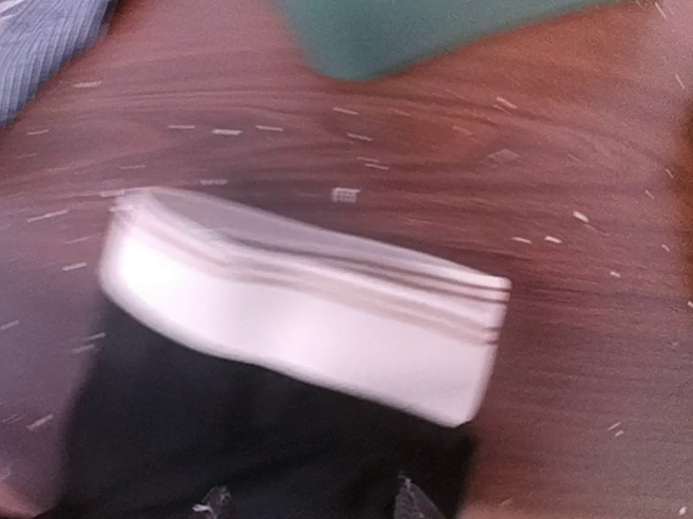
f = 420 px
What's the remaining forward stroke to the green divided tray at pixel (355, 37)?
14.3 centimetres
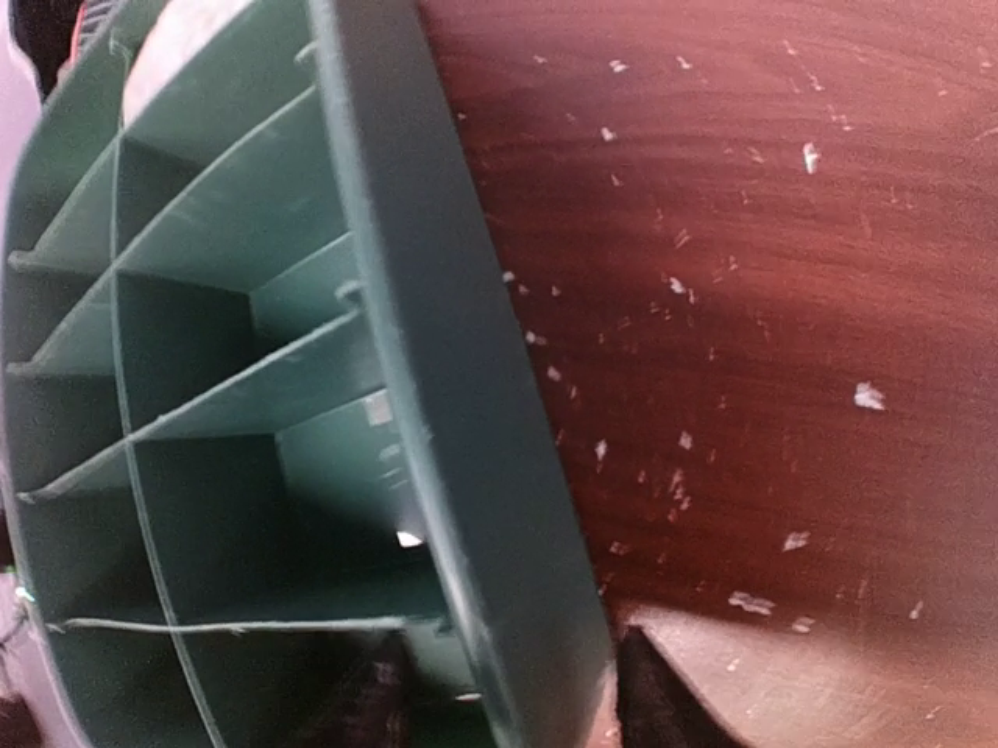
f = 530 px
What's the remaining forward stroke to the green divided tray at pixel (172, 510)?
4.7 centimetres
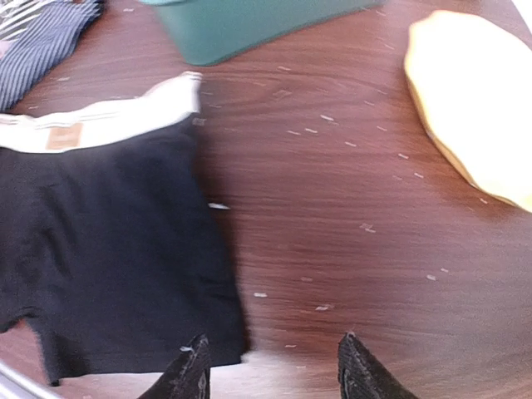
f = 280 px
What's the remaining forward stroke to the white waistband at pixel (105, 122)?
15.5 centimetres
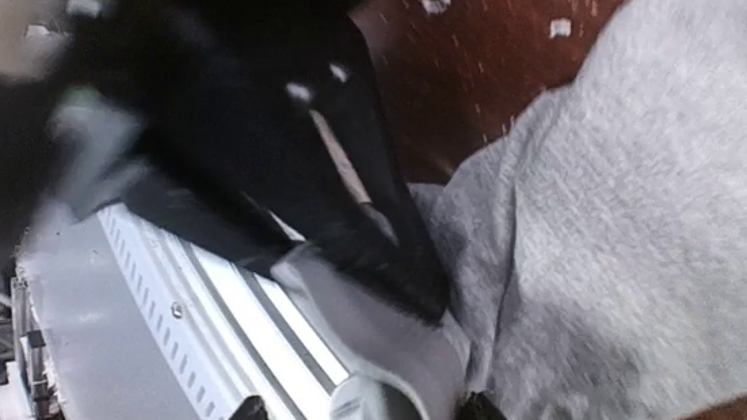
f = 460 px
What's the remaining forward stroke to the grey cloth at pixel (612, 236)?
2.4 centimetres
